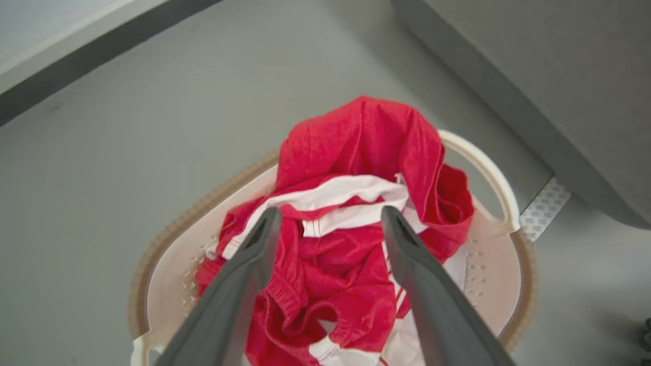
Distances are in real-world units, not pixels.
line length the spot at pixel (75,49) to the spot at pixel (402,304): 57.8 cm
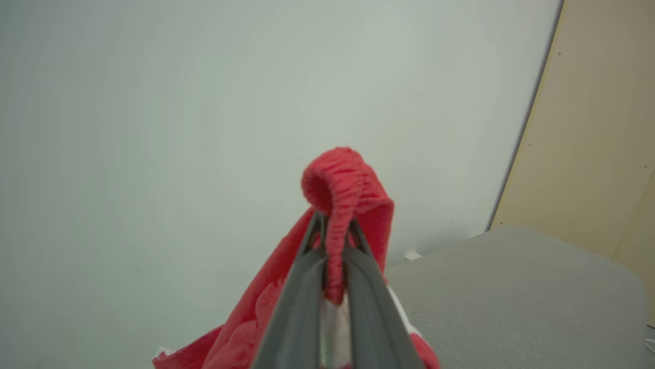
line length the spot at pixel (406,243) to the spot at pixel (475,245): 28.6 cm
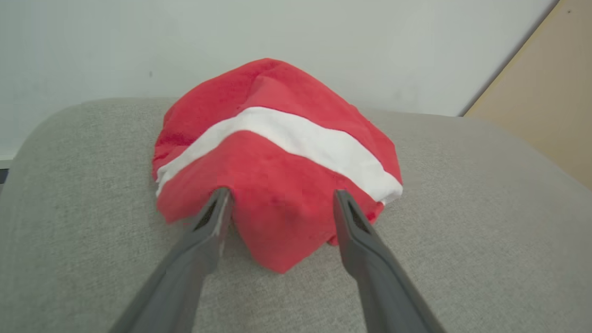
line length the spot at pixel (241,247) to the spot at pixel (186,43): 44.4 cm
